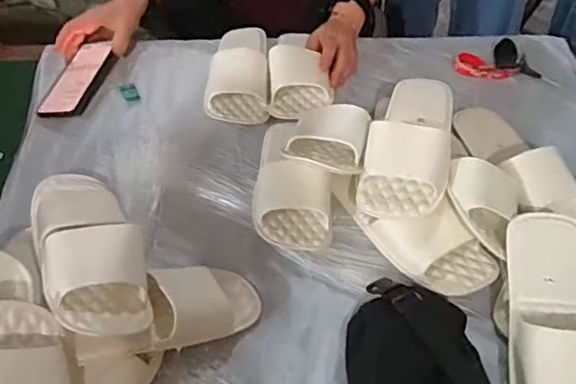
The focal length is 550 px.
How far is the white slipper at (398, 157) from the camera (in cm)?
69.3
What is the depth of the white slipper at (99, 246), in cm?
60.5
